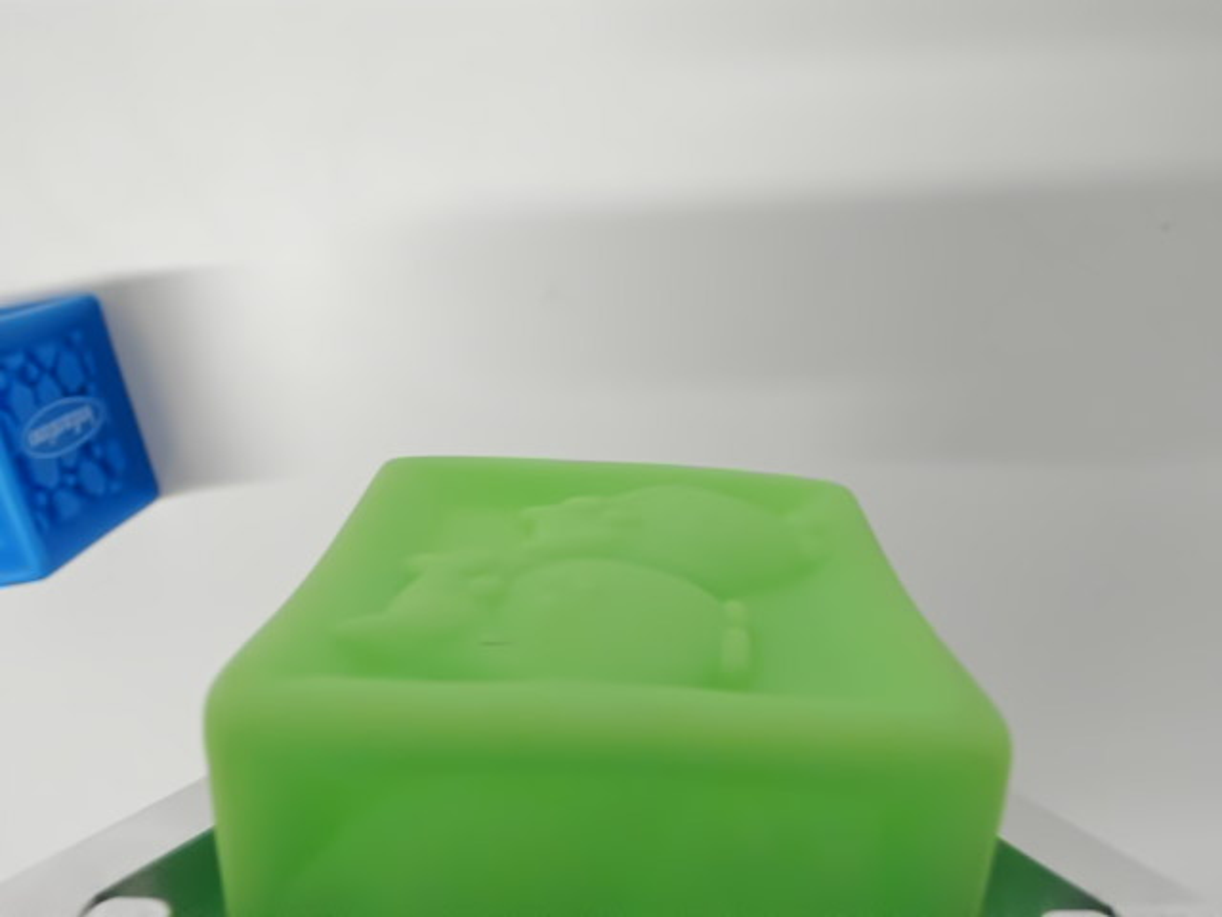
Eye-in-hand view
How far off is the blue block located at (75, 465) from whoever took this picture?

about 21.9cm

